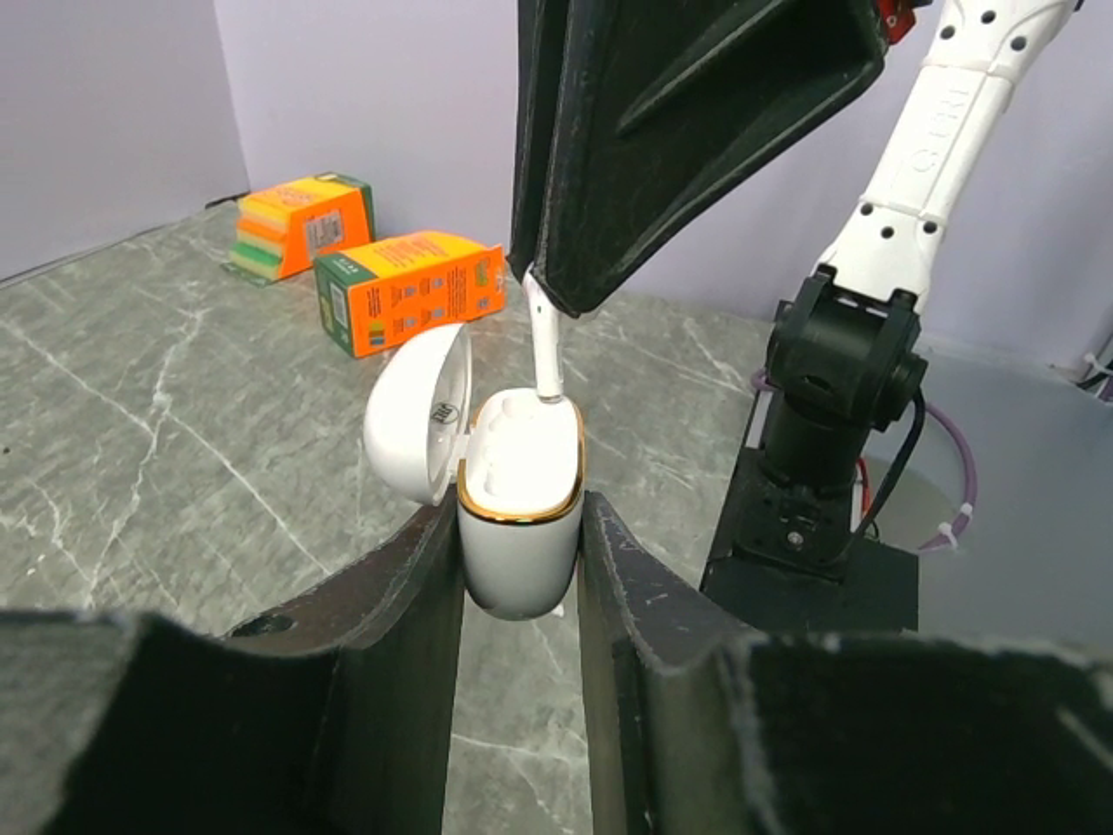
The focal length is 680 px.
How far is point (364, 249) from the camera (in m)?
0.607
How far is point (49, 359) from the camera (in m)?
0.565
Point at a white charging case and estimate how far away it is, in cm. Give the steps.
Location: (515, 468)
Endpoints: (404, 346), (573, 565)
Size in pixels = sqrt((573 - 404)^2 + (565 - 346)^2) = 277 px
Real size: about 5.3 cm
Depth = focal length * real size / size in pixels = 680 * 5.3 / 277 = 13.0 cm
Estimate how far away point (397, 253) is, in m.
0.604
